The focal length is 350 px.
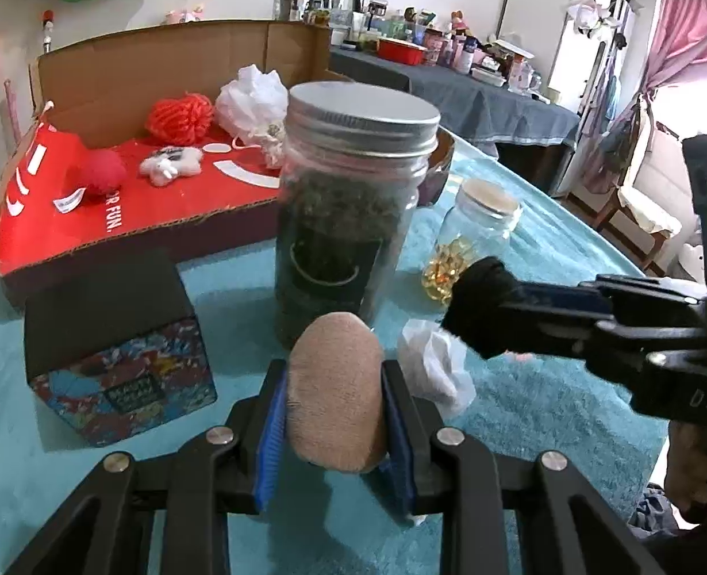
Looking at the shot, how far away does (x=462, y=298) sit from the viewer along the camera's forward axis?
0.14 meters

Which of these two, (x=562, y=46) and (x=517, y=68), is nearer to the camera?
(x=517, y=68)

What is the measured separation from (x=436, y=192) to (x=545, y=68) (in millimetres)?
1770

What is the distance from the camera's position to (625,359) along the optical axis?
0.296ft

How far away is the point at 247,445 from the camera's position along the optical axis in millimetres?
74

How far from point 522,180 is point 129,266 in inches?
18.46

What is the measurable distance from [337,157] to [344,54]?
1.07m

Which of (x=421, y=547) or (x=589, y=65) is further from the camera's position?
(x=589, y=65)

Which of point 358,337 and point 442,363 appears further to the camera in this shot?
point 442,363

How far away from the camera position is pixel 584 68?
4.533ft

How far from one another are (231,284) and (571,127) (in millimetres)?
1774

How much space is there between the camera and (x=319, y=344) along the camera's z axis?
0.11 m

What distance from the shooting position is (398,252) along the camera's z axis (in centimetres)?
15.2

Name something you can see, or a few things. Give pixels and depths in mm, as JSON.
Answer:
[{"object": "tan puff", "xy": [335, 390], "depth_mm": 102}]

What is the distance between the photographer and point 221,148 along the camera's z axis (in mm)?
344

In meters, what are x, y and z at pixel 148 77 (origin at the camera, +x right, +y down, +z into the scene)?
(-0.232, -0.240, 0.300)

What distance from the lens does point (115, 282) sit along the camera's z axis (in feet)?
0.36

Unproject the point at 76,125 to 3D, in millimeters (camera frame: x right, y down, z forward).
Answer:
(-315, -187, 279)
